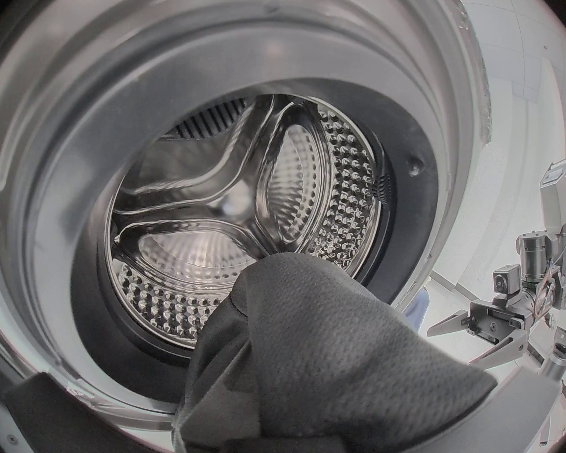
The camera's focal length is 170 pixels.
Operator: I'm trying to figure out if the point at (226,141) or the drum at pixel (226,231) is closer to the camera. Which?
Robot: The point at (226,141).
